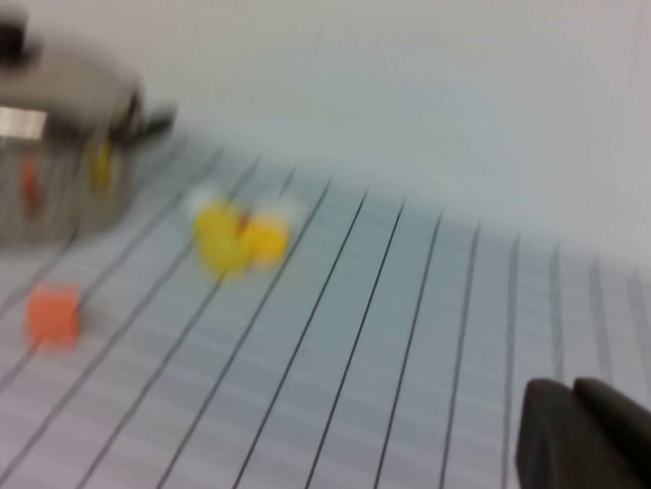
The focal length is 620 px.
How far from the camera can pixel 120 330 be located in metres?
0.537

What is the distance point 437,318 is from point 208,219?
257 mm

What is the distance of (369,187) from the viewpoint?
0.796 meters

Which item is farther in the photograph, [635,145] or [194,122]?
[194,122]

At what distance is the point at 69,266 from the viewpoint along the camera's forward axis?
58.0cm

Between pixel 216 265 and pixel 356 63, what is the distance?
28.2 cm

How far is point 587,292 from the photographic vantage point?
0.726m

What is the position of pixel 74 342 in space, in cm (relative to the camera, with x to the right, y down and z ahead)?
(-20.4, 7.0, 51.1)

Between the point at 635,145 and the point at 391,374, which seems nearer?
the point at 391,374

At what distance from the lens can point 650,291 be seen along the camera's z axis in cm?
75.6

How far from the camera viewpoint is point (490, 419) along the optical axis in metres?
0.547

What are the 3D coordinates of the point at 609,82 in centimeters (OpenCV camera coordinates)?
(29.7, -18.2, 64.6)

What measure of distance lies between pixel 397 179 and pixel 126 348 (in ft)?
1.325

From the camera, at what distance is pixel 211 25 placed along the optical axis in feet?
2.351

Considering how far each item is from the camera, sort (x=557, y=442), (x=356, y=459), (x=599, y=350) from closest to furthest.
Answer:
1. (x=557, y=442)
2. (x=356, y=459)
3. (x=599, y=350)

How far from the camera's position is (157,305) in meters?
0.568

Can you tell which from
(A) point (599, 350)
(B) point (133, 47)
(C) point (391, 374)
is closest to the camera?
(C) point (391, 374)

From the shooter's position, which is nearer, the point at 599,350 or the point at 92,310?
the point at 92,310

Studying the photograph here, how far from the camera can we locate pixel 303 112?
2.476 ft

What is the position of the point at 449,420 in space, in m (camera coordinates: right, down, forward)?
(0.109, 0.141, 0.537)

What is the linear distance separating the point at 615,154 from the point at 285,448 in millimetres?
489

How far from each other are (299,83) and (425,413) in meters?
0.411

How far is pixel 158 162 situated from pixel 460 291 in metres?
0.387
